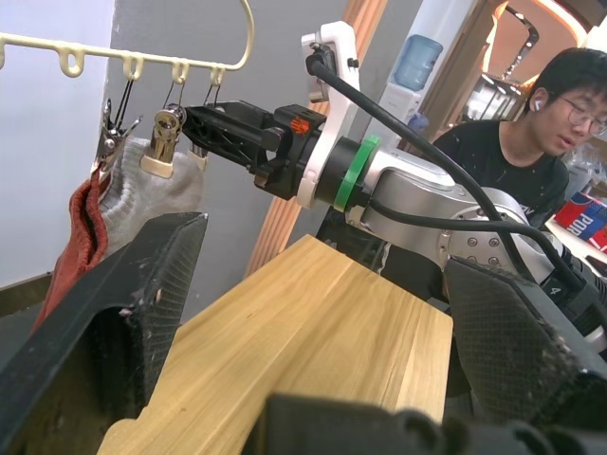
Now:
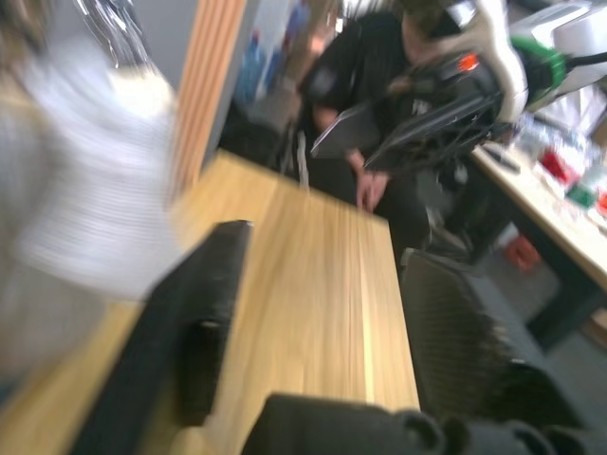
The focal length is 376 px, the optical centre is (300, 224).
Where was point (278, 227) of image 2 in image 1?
[341, 301]
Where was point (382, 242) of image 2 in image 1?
[441, 334]
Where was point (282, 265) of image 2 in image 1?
[335, 333]
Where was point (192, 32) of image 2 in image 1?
hidden
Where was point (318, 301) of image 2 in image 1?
[359, 370]
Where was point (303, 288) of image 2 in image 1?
[349, 356]
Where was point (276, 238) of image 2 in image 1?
[337, 309]
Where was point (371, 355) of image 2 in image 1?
hidden
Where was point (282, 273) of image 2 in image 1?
[333, 339]
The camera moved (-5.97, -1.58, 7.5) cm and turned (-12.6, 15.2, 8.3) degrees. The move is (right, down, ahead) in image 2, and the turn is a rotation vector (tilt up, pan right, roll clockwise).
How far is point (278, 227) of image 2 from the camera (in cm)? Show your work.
Match in image 1: (341, 301)
Lens distortion: small
With the camera's turn undone = (341, 301) rotated by (12.6, -15.2, -8.3) degrees = (245, 218)
Disparity in x = 245 - 278 = -33 px
Pixels from centre = 245 - 300 = -55 px
Depth = (focal length * move right - pixels from centre * move ahead) / disparity = (376 * (-5.97) - (-55) * 7.5) / (-33) = (-2244.72 - (-412.5)) / (-33) = -1832.22 / (-33) = 55.5 cm
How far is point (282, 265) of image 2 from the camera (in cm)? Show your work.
Match in image 1: (335, 333)
Lens distortion: small
With the camera's turn undone = (335, 333) rotated by (12.6, -15.2, -8.3) degrees = (244, 249)
Disparity in x = 244 - 282 = -38 px
Pixels from centre = 244 - 300 = -56 px
Depth = (focal length * move right - pixels from centre * move ahead) / disparity = (376 * (-5.97) - (-56) * 7.5) / (-38) = (-2244.72 - (-420)) / (-38) = -1824.72 / (-38) = 48.0 cm
